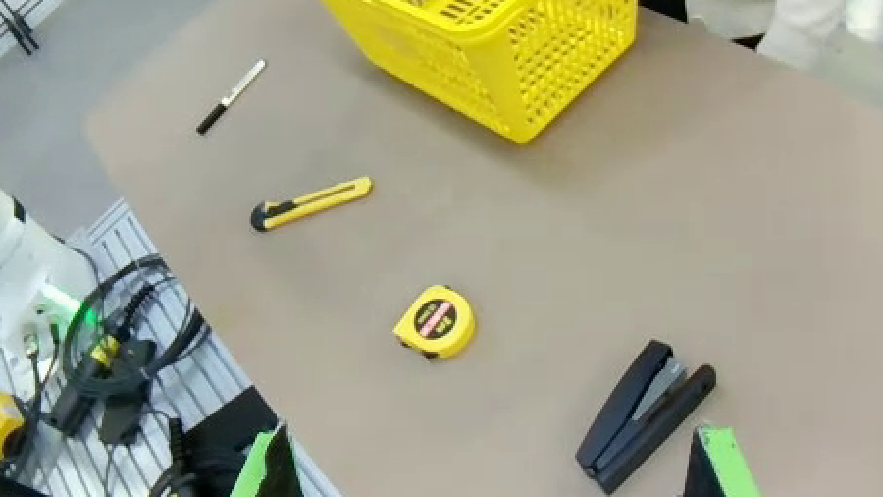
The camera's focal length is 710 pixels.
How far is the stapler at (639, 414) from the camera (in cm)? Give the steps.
True span ≈ 5.1 cm
Opposite edges: (612, 393), (666, 436)
Span in pixels = √((666 − 612)² + (436 − 393)²) = 69 px
Distance = focal length × true span ÷ span in pixels = 710 × 5.1 ÷ 69 = 52.5 cm
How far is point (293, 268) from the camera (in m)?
0.72
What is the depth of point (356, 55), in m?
0.90
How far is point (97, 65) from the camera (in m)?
3.15
